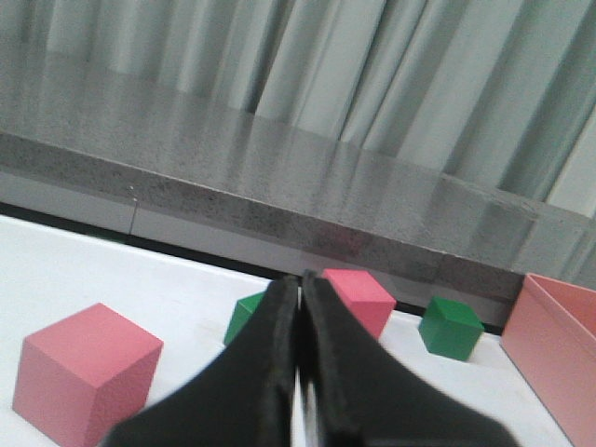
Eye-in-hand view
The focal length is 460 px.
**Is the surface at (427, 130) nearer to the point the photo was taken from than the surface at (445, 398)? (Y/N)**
N

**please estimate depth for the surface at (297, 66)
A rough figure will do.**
112 cm

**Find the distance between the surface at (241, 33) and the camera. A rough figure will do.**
108 cm

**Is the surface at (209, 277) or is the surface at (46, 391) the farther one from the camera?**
the surface at (209, 277)

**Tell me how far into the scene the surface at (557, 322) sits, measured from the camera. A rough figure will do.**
50 cm

